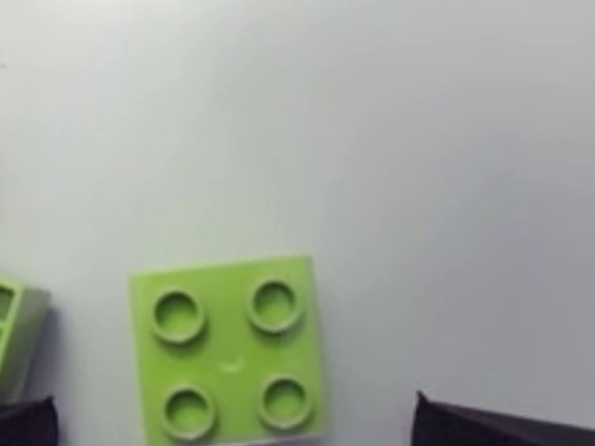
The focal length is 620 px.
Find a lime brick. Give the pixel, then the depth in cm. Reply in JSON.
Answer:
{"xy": [230, 356], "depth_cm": 10.2}

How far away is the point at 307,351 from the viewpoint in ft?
0.34

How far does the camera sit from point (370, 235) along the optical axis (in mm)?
128

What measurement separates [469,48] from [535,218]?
42mm

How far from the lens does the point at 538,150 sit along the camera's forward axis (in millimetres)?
137

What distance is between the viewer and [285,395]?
0.10 metres

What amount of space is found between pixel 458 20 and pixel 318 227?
0.06 metres

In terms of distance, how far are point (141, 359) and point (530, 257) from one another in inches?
3.38

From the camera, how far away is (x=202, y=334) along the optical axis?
0.10 metres

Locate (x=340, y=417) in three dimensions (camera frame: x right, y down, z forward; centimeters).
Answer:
(0.9, 3.9, 12.2)

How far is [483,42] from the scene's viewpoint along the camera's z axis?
0.457 feet

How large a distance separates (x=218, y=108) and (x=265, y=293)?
4.4cm

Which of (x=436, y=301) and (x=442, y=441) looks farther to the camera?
(x=436, y=301)

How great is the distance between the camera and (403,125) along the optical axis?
0.13m

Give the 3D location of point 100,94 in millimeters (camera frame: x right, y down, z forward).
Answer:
(-41, -27, 125)

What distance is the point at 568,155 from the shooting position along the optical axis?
0.14m

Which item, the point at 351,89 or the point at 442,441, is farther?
the point at 351,89
